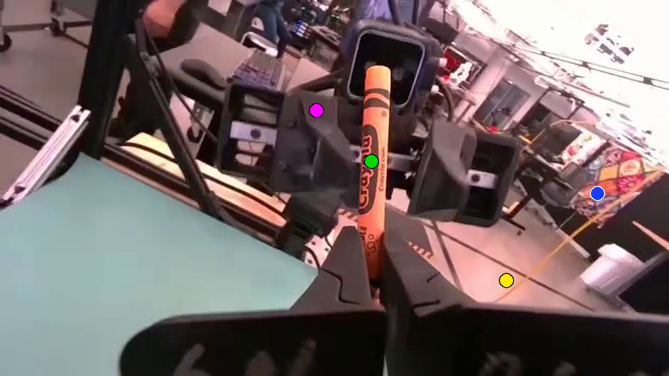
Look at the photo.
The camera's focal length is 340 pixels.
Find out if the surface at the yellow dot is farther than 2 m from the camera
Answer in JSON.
{"value": true}
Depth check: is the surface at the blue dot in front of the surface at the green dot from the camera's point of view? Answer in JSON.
{"value": false}
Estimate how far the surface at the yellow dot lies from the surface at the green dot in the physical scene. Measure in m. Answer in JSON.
{"value_m": 3.61}
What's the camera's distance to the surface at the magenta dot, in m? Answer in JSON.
{"value_m": 0.19}
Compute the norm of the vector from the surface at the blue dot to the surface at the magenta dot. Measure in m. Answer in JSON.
{"value_m": 5.70}
